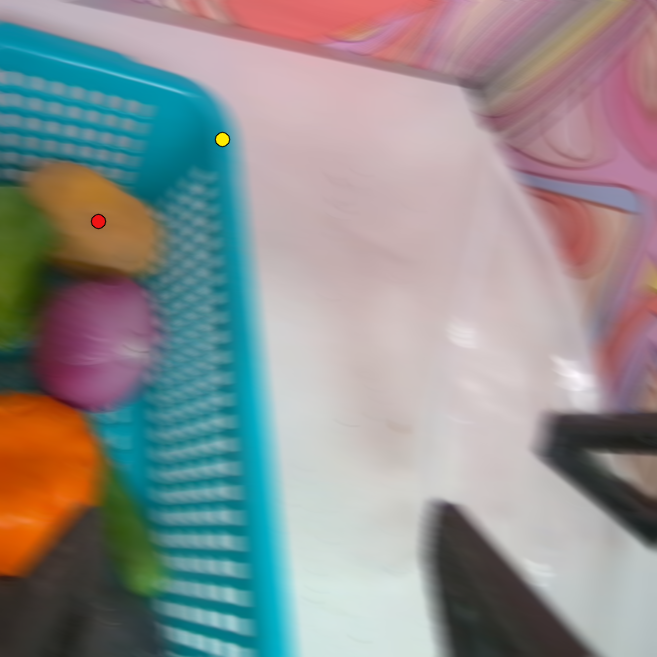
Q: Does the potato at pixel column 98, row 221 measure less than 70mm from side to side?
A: yes
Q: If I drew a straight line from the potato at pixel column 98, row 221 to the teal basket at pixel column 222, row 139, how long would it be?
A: 88mm
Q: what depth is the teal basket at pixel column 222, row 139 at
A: 293mm
